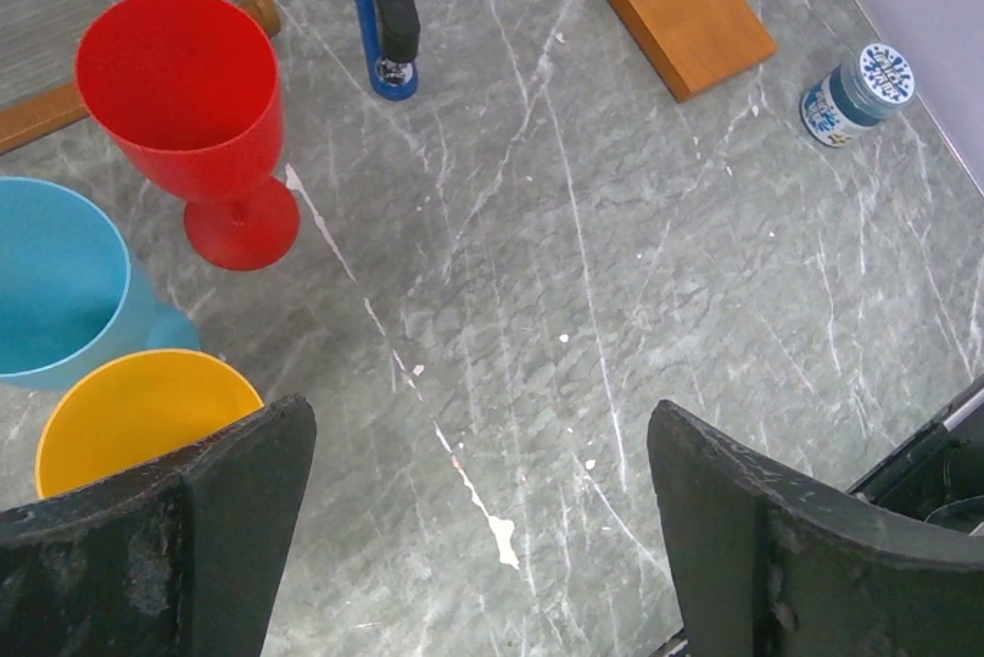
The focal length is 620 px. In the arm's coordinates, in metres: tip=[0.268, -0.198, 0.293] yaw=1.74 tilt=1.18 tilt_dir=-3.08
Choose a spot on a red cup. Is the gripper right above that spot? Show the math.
Red cup: at (177, 81)
Spot straight below the gripper: (382, 470)
Error right in the image ~ -0.128 m
Error up in the image ~ 0.188 m
Image right, in the arm's axes = (cos(yaw), sin(yaw)) = (cos(1.74), sin(1.74)) = (-0.168, 0.986)
Image up, in the arm's axes = (-sin(yaw), cos(yaw)) = (-0.986, -0.168)
Move = error right * image right + error up * image up = -0.128 * (-0.168, 0.986) + 0.188 * (-0.986, -0.168) = (-0.164, -0.158) m
Target = tip + move = (0.268, -0.198) + (-0.164, -0.158) = (0.104, -0.356) m
Length of the move = sqrt((-0.164)**2 + (-0.158)**2) = 0.228 m
Lined up (within 0.02 m)? 0.228 >= 0.02, so no
